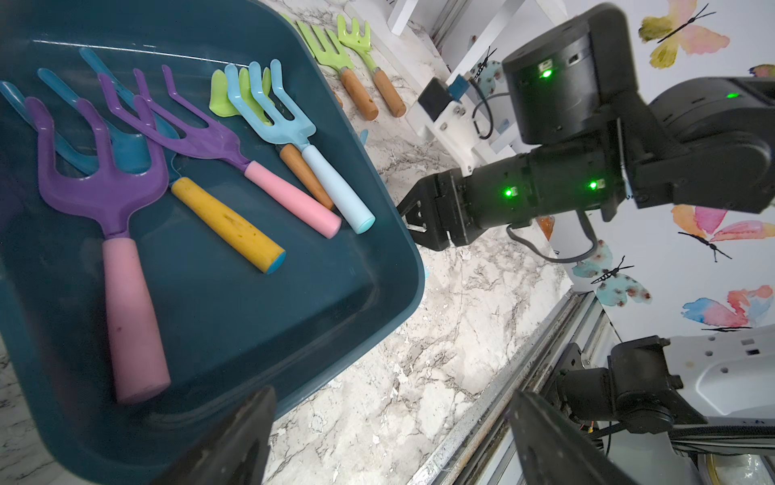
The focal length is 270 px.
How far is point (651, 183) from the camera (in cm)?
15.7
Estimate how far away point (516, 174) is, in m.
0.208
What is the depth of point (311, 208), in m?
0.279
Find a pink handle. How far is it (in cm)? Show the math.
Pixel: (141, 374)
Edge pixels: (119, 238), (145, 399)
Apparent size = sqrt((145 - 119)^2 + (399 - 238)^2) = 163 px
Real size: about 10.3 cm
Depth = focal length * real size / apparent size = 270 * 10.3 / 163 = 17.1 cm
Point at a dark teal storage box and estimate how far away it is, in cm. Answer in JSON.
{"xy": [254, 329], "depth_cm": 22.7}
